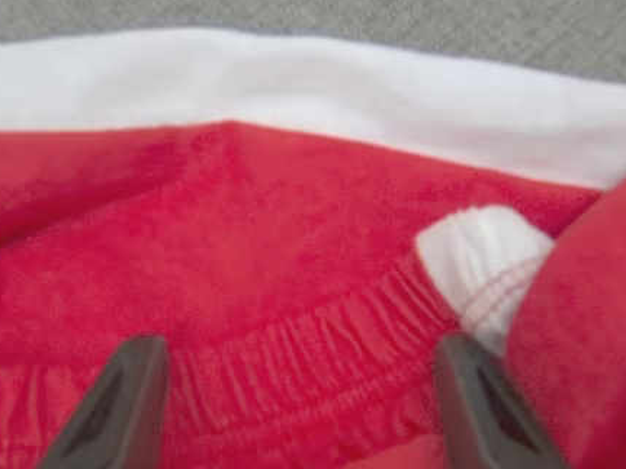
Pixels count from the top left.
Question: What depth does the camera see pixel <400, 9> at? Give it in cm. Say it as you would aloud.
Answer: thirteen centimetres

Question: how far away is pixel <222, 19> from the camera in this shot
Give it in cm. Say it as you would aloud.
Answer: thirteen centimetres

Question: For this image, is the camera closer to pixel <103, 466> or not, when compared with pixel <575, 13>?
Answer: yes

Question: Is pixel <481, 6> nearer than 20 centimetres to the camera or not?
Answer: yes

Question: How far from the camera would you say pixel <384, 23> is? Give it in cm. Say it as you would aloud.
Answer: twelve centimetres

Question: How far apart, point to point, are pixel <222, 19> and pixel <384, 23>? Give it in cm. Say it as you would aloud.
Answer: three centimetres

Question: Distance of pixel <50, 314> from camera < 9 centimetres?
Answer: no

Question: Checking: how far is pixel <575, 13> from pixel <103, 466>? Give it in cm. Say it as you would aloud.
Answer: ten centimetres

